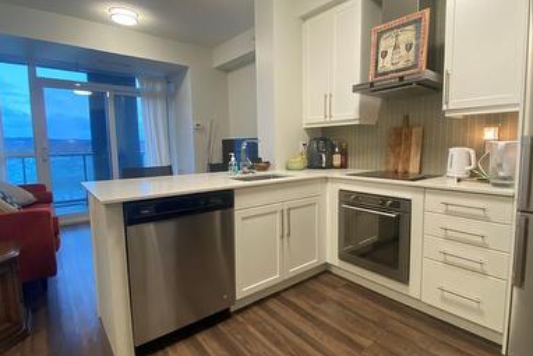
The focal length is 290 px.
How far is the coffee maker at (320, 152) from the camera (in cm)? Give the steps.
Opposite edges: (320, 136), (320, 168)
True size ≈ 32.4 cm
Size in the image = 168 - 136 = 32 px
Distance from the camera = focal length * true size / size in the image = 290 * 32.4 / 32 = 293.6 cm
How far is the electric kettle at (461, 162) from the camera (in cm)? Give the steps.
Opposite edges: (460, 146), (460, 179)
True size ≈ 21.4 cm
Size in the image = 179 - 146 = 33 px
Distance from the camera = focal length * true size / size in the image = 290 * 21.4 / 33 = 188.1 cm
